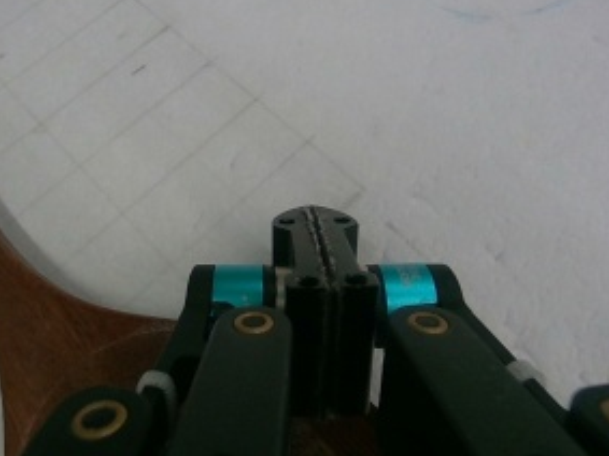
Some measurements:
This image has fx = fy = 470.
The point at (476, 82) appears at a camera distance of 0.131m.
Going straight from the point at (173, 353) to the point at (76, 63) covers 0.104m.
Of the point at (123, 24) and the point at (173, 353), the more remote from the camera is the point at (123, 24).
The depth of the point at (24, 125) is 0.124m.
